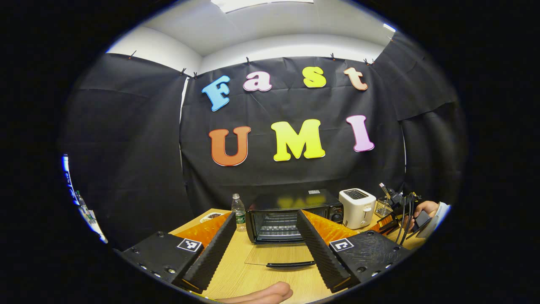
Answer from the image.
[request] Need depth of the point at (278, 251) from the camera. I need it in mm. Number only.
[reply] 363
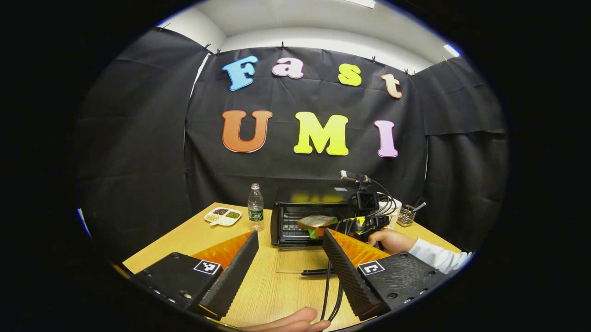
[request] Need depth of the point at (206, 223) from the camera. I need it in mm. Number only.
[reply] 511
